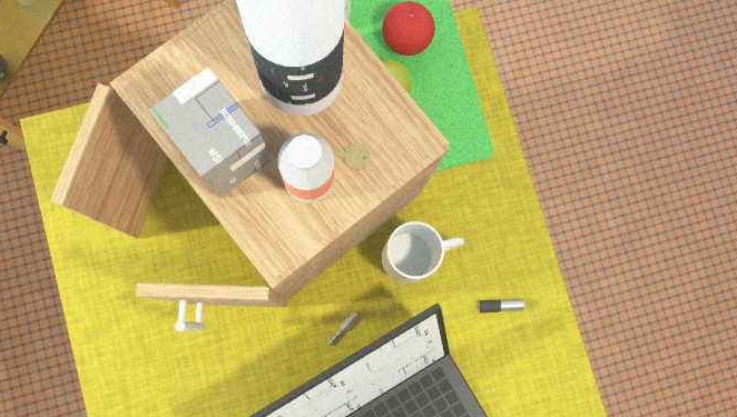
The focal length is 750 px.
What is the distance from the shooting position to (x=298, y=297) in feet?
3.567

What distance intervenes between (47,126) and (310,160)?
60.5cm

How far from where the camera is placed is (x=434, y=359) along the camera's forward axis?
3.464 feet

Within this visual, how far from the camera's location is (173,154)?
0.794m

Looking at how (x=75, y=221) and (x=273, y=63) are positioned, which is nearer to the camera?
(x=273, y=63)

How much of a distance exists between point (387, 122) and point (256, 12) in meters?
0.268

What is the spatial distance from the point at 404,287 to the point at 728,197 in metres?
1.397

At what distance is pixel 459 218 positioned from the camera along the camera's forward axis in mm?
1116

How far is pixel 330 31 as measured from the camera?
611 millimetres

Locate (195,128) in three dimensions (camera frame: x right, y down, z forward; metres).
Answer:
(-0.156, -0.072, 0.680)

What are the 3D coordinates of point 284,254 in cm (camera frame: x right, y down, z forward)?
(-8.7, 4.7, 78.3)

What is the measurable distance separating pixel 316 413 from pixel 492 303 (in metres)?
0.299

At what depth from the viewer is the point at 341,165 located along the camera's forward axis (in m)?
0.801

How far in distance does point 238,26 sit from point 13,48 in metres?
1.499

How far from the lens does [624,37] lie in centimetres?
216.0

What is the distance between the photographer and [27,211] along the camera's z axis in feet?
6.573

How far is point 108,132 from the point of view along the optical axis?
0.839 metres

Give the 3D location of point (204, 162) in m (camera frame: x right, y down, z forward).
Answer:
(-0.147, -0.041, 0.675)

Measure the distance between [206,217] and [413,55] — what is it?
388 mm
